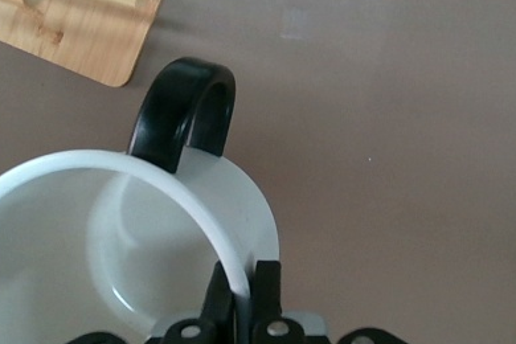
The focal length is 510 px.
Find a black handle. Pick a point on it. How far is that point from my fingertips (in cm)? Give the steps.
Where the fingertips would meet: at (248, 290), depth: about 16.4 cm
Black handle: at (189, 101), depth: about 14.5 cm
Ahead = object depth - fingertip depth = 14.5 - 16.4 = -1.9 cm
Right of the fingertips: about -1.5 cm
Down from the fingertips: about -6.1 cm
Distance = sqrt(ahead^2 + right^2 + down^2) = sqrt((-1.9)^2 + (-1.5)^2 + (-6.1)^2) = 6.6 cm
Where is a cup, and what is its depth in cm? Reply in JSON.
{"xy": [84, 242], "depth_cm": 19.4}
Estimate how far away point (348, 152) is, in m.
0.530
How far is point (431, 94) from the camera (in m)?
0.527
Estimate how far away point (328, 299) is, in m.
0.556
